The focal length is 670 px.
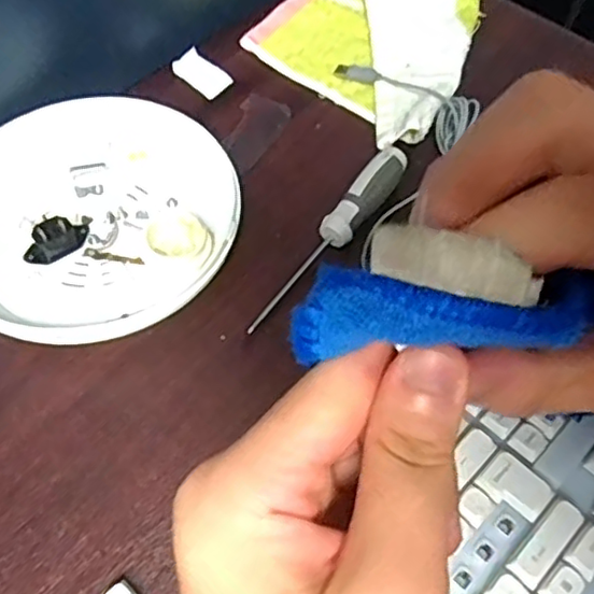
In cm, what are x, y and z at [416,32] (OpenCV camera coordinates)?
(10.4, -23.0, 59.6)

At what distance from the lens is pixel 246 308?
1.465 ft

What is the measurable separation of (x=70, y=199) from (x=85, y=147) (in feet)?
0.156

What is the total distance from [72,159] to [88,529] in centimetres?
27.5

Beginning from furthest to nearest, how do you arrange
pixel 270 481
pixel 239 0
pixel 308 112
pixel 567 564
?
pixel 239 0 → pixel 308 112 → pixel 567 564 → pixel 270 481

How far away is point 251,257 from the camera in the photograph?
476 mm

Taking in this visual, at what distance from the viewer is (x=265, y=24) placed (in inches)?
23.84

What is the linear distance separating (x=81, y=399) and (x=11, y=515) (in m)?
0.077

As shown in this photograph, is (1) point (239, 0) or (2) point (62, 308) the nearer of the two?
(2) point (62, 308)

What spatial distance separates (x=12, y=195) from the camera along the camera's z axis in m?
0.491

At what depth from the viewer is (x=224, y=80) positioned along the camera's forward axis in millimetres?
576

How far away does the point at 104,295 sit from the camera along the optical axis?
1.472 feet

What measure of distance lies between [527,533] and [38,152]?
0.420 metres

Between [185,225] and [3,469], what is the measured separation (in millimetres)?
192

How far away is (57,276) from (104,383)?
0.087m

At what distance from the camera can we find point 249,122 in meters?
0.551

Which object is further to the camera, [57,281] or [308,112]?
[308,112]

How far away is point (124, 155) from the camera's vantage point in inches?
20.45

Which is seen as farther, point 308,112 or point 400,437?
point 308,112

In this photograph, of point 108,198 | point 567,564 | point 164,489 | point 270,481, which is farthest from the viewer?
point 108,198

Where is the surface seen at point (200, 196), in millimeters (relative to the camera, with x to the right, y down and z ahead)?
(-70, -72, 486)

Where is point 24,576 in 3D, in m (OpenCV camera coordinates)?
(-0.149, 0.153, 0.361)

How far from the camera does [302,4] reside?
0.622m
